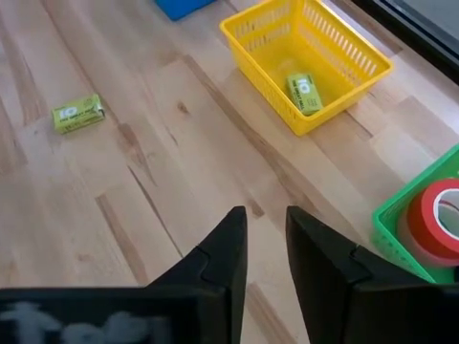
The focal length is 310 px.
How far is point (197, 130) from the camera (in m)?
0.342
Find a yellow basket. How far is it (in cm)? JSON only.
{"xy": [290, 38], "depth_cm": 38.7}
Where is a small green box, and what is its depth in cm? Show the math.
Position in the image: (82, 113)
Endpoints: (53, 122), (101, 105)
Apparent size = sqrt((101 - 53)^2 + (122 - 105)^2) = 51 px
Physical size ≈ 5.4 cm
Distance = focal length * physical size / apparent size = 310 * 5.4 / 51 = 32.8 cm
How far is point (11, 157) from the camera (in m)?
0.334
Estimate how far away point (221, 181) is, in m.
0.315
